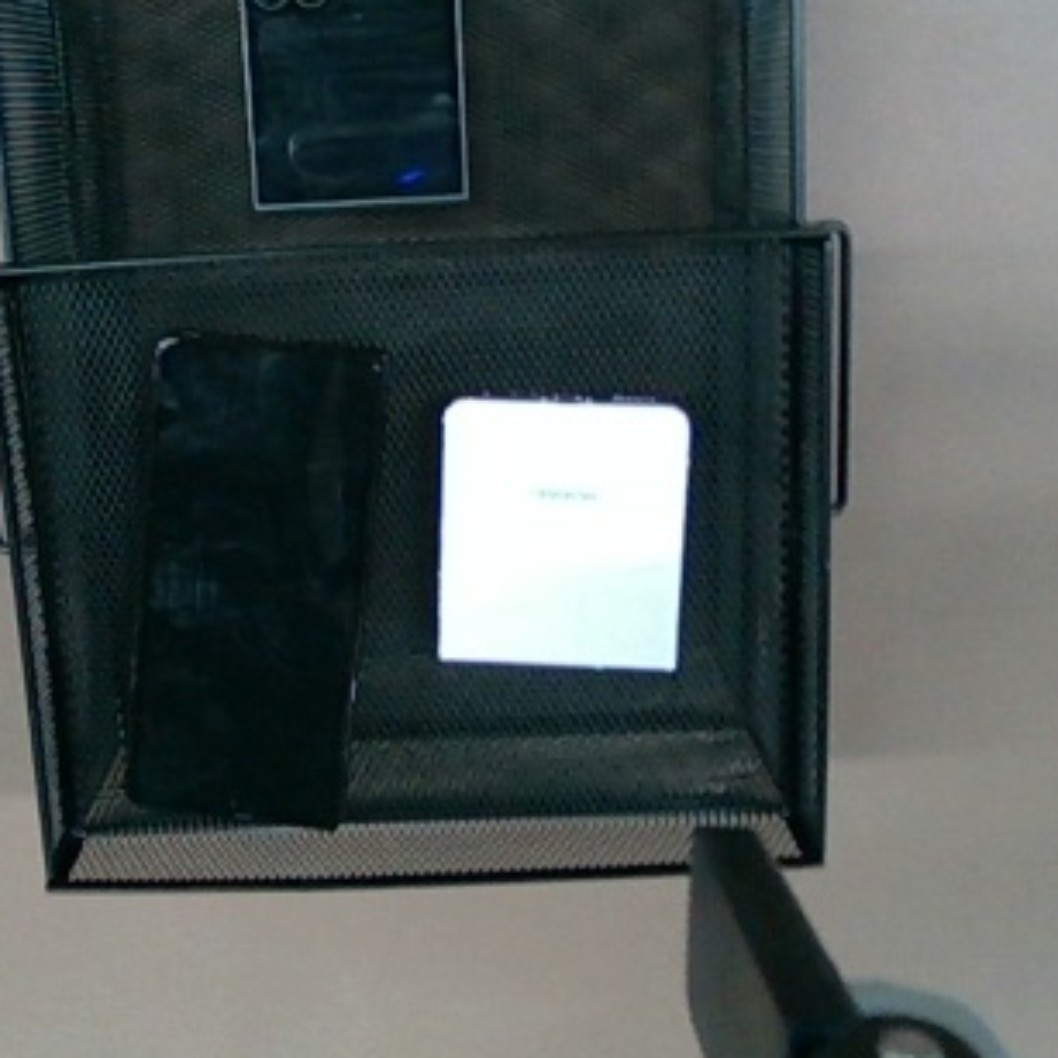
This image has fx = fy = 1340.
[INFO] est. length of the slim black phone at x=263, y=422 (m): 0.157
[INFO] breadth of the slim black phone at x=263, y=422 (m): 0.067
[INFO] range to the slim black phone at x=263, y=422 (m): 0.410
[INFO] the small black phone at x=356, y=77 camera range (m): 0.441
